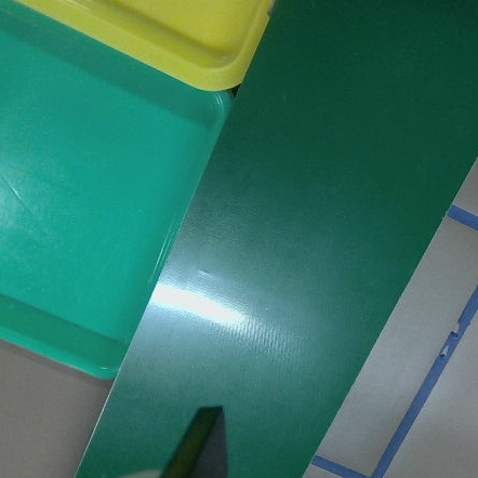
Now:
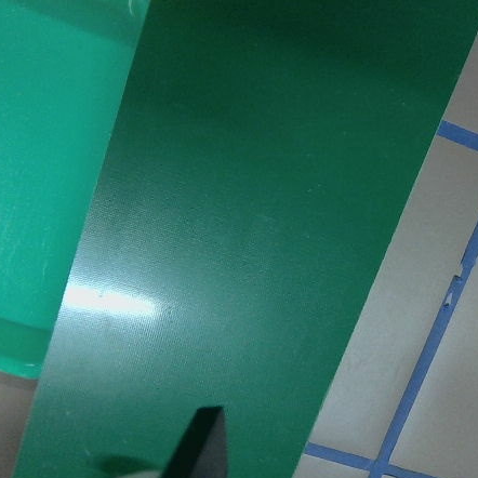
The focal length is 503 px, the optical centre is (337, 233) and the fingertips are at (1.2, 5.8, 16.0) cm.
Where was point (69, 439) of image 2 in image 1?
[133, 433]
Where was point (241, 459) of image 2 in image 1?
[259, 459]
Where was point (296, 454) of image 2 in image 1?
[307, 458]
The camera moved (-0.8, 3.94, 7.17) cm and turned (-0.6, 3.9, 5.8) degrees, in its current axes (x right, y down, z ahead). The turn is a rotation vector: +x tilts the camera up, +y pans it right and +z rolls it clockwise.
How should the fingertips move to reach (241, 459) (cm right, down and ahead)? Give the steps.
In image 1: (259, 459)
Lens distortion: small
Without the rotation = (259, 459) rotated by (0.6, -3.9, -5.8) degrees = (247, 464)
Parallax in x = 247 - 241 = 6 px, too small to triangulate
Estimated depth ≈ 28.5 cm
Right of the camera = (x - centre x) · depth / focal length = (241 - 337) · 28.5 / 503 = -5.4 cm
Down from the camera = (y - centre y) · depth / focal length = (459 - 233) · 28.5 / 503 = 12.8 cm
Offset = (right, down, depth) - fingertips = (-5.4, 12.8, 28.5) - (1.2, 5.8, 16.0) = (-6.6, 7.0, 12.5) cm
Between the fingers? no
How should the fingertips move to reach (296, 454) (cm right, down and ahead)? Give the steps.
In image 1: (307, 458)
Lens distortion: small
Without the rotation = (307, 458) rotated by (0.6, -3.9, -5.8) degrees = (295, 456)
Parallax in y = 456 - 454 = 2 px, too small to triangulate
Estimated depth ≈ 28.6 cm
Right of the camera = (x - centre x) · depth / focal length = (296 - 337) · 28.6 / 503 = -2.3 cm
Down from the camera = (y - centre y) · depth / focal length = (454 - 233) · 28.6 / 503 = 12.6 cm
Offset = (right, down, depth) - fingertips = (-2.3, 12.6, 28.6) - (1.2, 5.8, 16.0) = (-3.5, 6.8, 12.6) cm
Between the fingers? no
